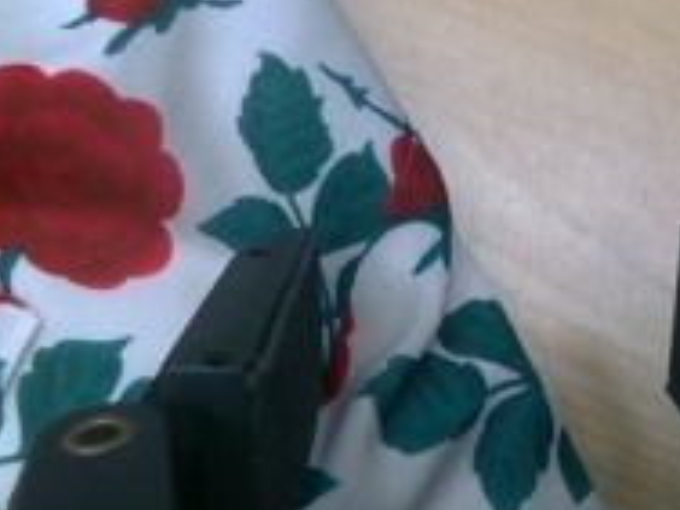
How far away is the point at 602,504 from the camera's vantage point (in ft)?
0.363

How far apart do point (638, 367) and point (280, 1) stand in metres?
0.077

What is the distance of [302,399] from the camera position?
0.085m

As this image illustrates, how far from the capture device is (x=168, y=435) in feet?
0.228

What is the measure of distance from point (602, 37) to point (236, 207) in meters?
0.073

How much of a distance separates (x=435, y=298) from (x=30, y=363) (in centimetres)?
5.0

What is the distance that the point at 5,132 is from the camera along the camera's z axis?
12.4cm

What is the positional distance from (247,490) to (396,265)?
40 millimetres

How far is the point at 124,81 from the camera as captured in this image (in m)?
0.126

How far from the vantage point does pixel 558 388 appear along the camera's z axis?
11.6 cm

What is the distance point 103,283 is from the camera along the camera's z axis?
102 millimetres

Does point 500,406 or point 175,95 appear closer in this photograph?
point 500,406

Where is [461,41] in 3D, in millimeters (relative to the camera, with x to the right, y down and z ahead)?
(21, -37, 133)

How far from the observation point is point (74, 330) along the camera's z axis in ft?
0.330

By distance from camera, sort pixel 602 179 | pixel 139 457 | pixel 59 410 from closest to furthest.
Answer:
pixel 139 457 → pixel 59 410 → pixel 602 179

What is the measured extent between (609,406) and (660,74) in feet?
0.192

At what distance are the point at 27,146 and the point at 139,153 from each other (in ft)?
0.055

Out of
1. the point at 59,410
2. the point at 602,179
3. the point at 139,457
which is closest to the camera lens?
the point at 139,457

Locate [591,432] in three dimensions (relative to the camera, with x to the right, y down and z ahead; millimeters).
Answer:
(37, 26, 114)

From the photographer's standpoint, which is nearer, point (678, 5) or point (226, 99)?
point (226, 99)

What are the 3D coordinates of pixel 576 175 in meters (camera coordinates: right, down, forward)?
(0.039, -0.013, 0.126)

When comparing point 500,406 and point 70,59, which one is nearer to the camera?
point 500,406

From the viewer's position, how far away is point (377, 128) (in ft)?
0.354
